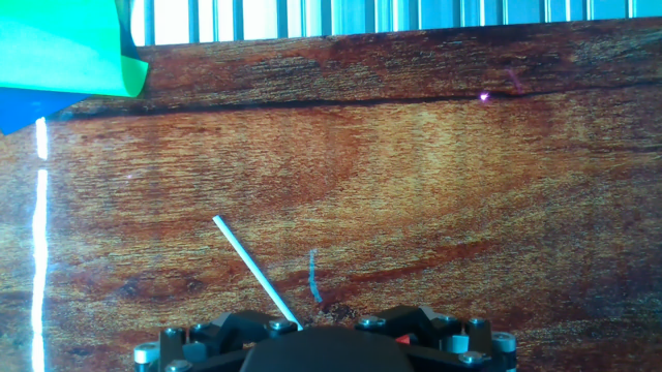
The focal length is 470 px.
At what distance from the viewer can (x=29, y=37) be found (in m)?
0.408

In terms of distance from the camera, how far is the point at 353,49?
0.426 meters

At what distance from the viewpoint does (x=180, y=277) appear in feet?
1.389

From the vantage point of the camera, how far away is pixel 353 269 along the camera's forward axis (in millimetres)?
426

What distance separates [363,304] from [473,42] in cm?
25.9

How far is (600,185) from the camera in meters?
0.430

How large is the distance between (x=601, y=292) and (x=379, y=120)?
25.8 centimetres

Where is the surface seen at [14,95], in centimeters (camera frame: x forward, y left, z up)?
(42.0, 28.6, 7.7)

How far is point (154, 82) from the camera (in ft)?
1.387

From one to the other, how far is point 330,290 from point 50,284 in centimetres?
25.2

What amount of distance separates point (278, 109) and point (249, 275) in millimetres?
154

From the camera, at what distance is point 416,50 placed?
42.7 cm

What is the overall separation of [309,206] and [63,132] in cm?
23.0

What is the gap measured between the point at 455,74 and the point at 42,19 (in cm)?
36.9

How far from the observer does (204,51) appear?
42.3 centimetres

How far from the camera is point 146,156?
1.387 ft

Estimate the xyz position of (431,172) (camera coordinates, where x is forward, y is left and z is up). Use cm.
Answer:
(42.8, -9.0, 0.9)

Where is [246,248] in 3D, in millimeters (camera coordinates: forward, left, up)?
(424, 79, -61)
